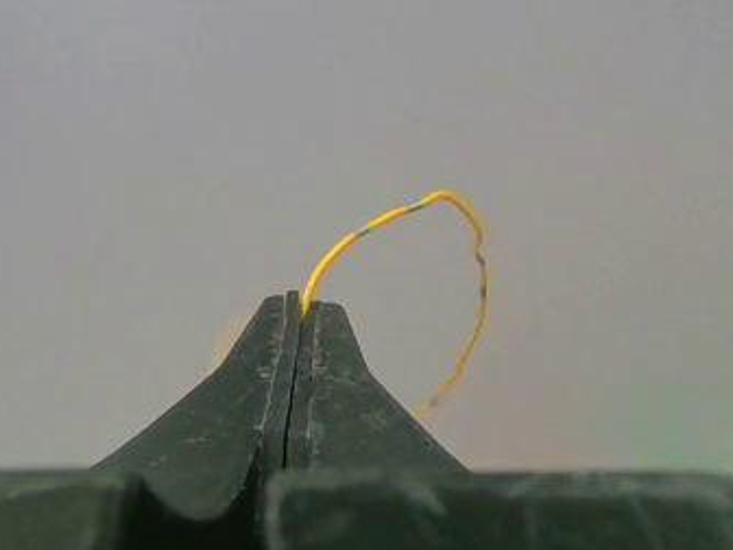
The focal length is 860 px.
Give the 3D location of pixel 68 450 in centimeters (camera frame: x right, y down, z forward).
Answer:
(-21.6, 12.7, 62.0)

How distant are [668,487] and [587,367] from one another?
0.60 meters

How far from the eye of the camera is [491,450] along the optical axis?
64.5cm

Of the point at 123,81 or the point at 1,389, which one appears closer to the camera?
the point at 123,81

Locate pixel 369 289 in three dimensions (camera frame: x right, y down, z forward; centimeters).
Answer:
(0.2, 0.9, 57.2)

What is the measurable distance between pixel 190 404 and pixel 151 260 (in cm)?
47.1

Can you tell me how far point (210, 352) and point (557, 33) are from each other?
1.008 ft

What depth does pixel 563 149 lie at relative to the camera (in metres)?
0.53

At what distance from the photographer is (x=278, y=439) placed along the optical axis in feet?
0.29

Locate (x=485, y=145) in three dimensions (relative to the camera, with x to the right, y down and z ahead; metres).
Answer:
(0.073, -0.081, 0.528)

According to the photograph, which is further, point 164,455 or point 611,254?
point 611,254

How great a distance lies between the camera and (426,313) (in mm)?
584

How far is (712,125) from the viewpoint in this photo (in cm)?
53.2

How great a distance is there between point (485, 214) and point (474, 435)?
0.583 feet

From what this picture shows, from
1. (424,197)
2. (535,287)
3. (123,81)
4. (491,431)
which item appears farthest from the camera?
(491,431)

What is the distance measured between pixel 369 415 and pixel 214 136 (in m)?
0.44

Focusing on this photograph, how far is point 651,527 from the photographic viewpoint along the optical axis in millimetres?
33

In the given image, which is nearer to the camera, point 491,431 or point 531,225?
point 531,225

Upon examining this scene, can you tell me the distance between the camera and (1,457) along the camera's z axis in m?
0.62

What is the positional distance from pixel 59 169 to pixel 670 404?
0.46 meters

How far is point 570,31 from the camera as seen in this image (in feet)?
1.63

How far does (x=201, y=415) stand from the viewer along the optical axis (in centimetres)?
9.3

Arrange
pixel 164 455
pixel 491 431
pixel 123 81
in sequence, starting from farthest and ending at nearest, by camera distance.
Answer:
pixel 491 431 → pixel 123 81 → pixel 164 455
